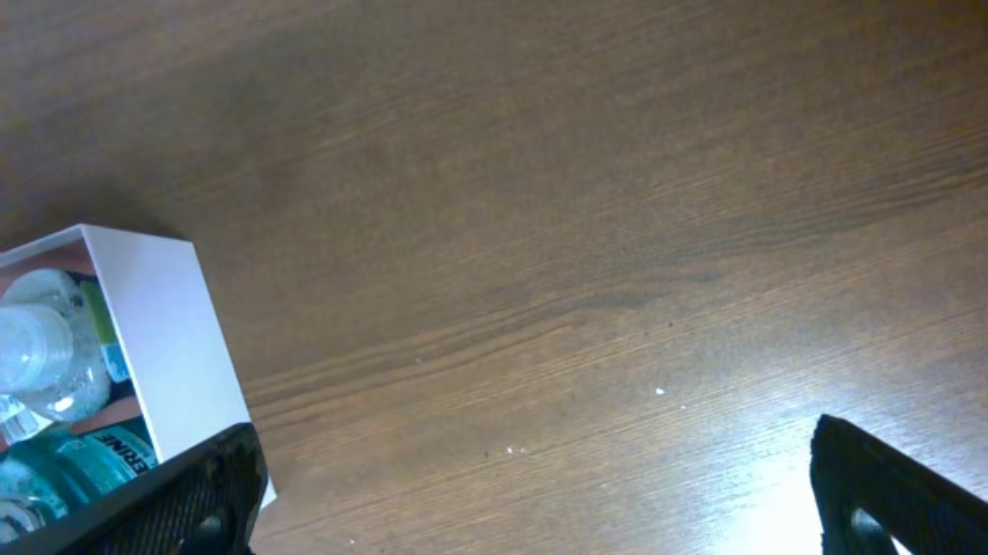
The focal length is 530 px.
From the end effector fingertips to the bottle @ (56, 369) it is two hundred seventy-nine millimetres.
